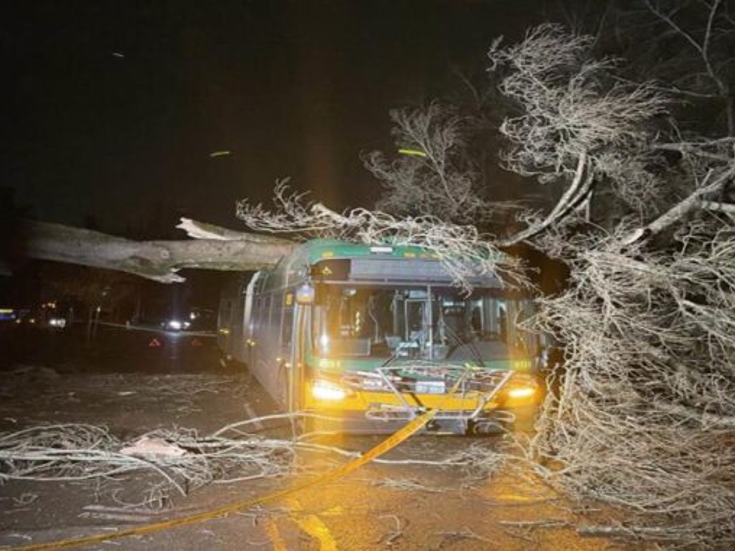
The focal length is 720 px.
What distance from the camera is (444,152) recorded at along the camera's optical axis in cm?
1543

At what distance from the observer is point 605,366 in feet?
24.7

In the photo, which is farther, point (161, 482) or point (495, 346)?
point (495, 346)

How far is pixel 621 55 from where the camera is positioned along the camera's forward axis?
54.4 feet

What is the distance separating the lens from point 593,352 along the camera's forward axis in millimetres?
7509

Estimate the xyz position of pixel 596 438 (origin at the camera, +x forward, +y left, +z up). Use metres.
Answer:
(7.09, -2.26, -1.62)

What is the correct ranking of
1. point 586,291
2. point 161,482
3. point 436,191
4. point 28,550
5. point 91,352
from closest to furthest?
1. point 28,550
2. point 161,482
3. point 586,291
4. point 436,191
5. point 91,352

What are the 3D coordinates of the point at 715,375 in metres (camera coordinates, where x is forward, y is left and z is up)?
(7.76, -3.75, -1.08)

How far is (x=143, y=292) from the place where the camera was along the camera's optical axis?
68.1 metres

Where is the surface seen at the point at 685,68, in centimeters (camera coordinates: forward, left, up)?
(1581, -698, 455)

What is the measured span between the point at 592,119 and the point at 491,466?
4180 mm

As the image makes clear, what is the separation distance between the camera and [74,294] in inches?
1741

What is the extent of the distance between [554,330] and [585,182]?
202 centimetres

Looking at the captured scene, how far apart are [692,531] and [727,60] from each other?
40.9ft

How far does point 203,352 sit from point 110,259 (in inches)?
777

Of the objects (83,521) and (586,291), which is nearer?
(83,521)

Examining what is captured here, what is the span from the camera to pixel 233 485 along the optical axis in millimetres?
6952

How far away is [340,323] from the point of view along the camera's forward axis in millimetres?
8591

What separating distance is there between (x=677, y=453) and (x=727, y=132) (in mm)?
10631

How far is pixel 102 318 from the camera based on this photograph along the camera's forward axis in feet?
243

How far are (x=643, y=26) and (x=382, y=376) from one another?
476 inches

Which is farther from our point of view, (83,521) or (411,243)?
(411,243)

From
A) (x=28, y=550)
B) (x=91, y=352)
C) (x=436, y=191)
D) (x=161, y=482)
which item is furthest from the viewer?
(x=91, y=352)
